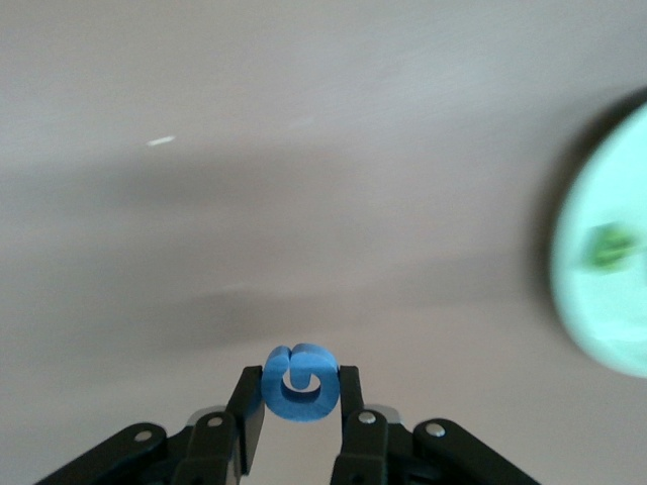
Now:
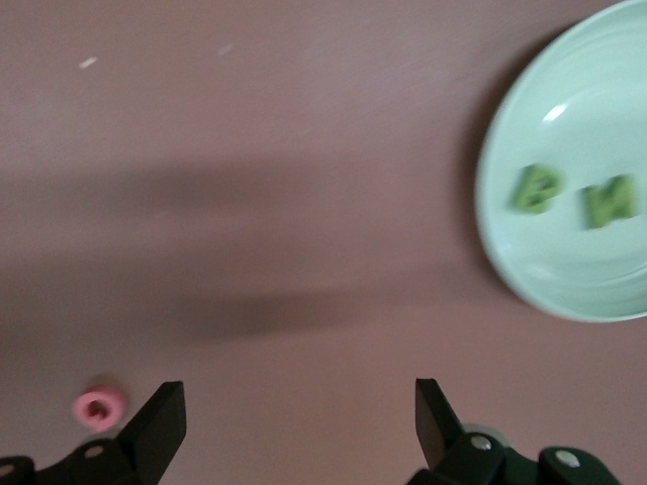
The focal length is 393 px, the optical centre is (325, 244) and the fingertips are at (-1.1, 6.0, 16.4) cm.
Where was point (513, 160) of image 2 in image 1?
[587, 220]
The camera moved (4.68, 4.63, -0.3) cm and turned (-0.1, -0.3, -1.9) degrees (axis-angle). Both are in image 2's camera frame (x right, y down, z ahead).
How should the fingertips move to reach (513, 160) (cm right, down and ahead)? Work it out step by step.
In image 1: (587, 220)
Lens distortion: small
With the camera's turn undone = (587, 220) rotated by (0.1, 0.3, 1.9) degrees = (591, 228)
Shift in x = 591 − 513 = 78 px
Pixels from centre = 591 − 325 = 266 px
Depth = (focal length × move right − pixels from centre × move ahead) ÷ shift = (393 × 4.68 − 266 × (-0.3)) ÷ 78 = (1839.24 − (-79.8)) ÷ 78 = 1919.04 ÷ 78 = 24.6 cm
Right of the camera = (x − centre x) × depth ÷ focal length = (513 − 325) × 24.6 ÷ 393 = 11.8 cm
Down from the camera = (y − centre y) × depth ÷ focal length = (160 − 244) × 24.6 ÷ 393 = -5.3 cm
From the fingertips = (right, down, depth) − fingertips = (11.8, -5.3, 24.6) − (-1.1, 6.0, 16.4) = (12.9, -11.3, 8.2) cm
Is that point where the fingertips would close? no
